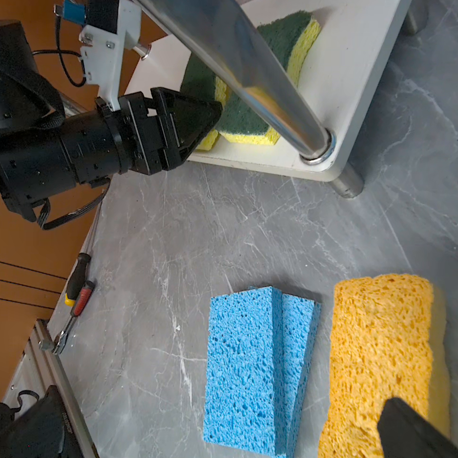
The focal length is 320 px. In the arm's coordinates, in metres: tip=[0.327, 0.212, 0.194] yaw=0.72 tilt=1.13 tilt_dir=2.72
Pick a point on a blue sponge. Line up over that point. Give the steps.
Blue sponge: pixel (245, 417)
Where the gripper would land: (364, 414)
Offset right in the picture ≈ -0.111 m
Offset up in the picture ≈ 0.000 m
Picture right, in the arm's axes = (cos(yaw), sin(yaw)) = (cos(0.72), sin(0.72)) = (0.752, 0.659)
Picture up, in the arm's axes = (-sin(yaw), cos(yaw)) = (-0.659, 0.752)
Move = offset right × picture right + offset up × picture up = -0.111 × (0.752, 0.659) + 0.000 × (-0.659, 0.752) = (-0.083, -0.073) m
Goal = tip + move = (0.327, 0.212) + (-0.083, -0.073) = (0.244, 0.139) m
Distance to move = √((-0.083)² + (-0.073)²) = 0.111 m
Lined up to begin with (within 0.02 m)? 0.111 ≥ 0.02, so no
